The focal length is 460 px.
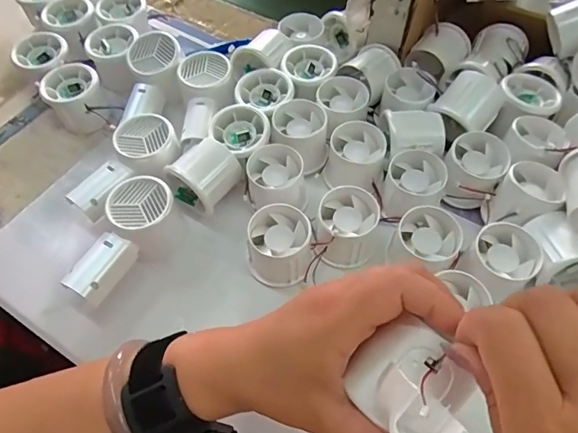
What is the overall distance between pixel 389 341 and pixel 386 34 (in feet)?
1.147

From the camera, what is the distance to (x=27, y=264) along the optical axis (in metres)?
0.413

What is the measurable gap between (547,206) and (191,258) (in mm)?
307

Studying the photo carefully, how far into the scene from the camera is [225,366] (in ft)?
0.802

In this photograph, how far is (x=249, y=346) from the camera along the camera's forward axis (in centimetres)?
24.4

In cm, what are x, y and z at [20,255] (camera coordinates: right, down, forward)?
(-24.1, 3.5, 41.5)

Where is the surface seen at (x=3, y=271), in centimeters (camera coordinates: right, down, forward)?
(-25.3, 4.9, 40.8)

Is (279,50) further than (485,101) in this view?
Yes

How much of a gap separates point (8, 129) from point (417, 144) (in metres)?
0.428

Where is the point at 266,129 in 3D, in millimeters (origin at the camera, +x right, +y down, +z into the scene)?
(-21, -80, 423)

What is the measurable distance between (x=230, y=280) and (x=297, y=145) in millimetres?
138

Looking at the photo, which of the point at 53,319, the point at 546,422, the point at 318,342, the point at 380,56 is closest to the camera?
the point at 546,422

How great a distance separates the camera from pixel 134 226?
375 millimetres

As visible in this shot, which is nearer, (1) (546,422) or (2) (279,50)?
(1) (546,422)

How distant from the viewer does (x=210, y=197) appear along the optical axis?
404 mm

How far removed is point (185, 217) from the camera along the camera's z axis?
0.424m

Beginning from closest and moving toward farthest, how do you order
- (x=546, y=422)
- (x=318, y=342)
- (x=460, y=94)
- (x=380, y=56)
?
(x=546, y=422) → (x=318, y=342) → (x=460, y=94) → (x=380, y=56)

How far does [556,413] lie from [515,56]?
425mm

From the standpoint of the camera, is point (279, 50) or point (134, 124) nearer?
point (134, 124)

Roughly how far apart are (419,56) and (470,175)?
165mm

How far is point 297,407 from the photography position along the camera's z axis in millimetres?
232

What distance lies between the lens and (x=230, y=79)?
467mm

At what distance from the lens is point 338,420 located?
0.736 feet
